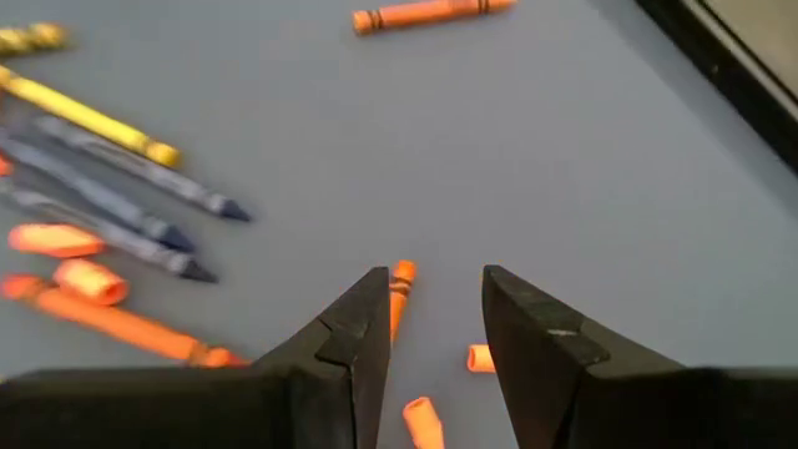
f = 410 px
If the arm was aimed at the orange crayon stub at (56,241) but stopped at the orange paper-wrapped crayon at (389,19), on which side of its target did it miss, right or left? Right
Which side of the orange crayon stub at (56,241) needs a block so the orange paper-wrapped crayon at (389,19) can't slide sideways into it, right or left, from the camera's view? Right
